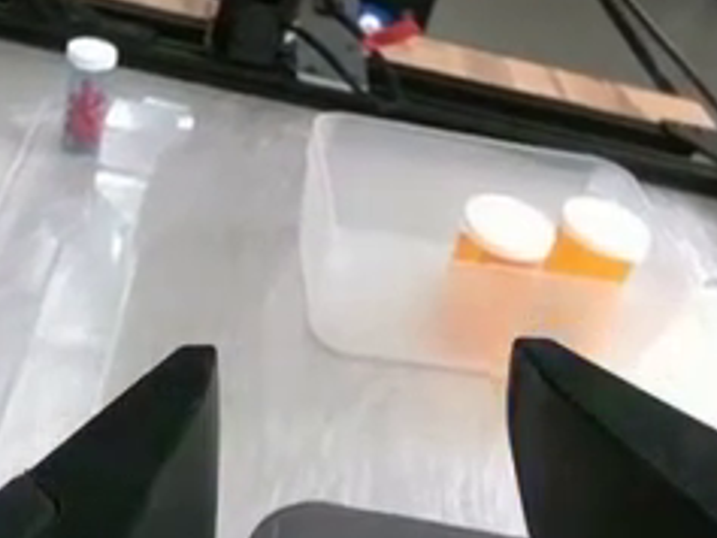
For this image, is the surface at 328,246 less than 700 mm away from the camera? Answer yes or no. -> Yes.
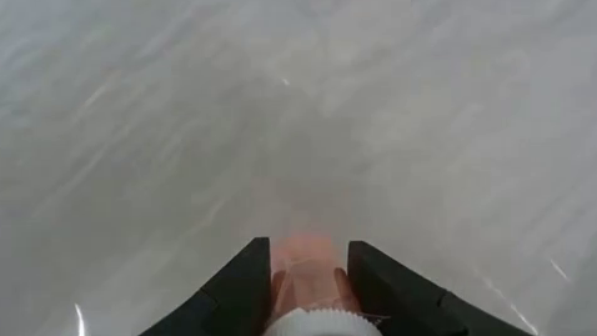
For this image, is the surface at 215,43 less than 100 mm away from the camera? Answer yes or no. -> No.
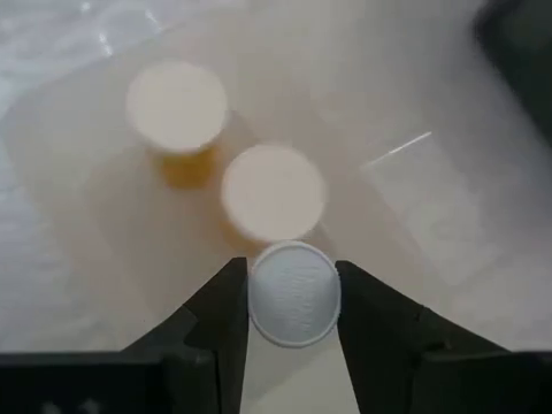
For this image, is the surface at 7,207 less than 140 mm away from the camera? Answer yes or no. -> No.
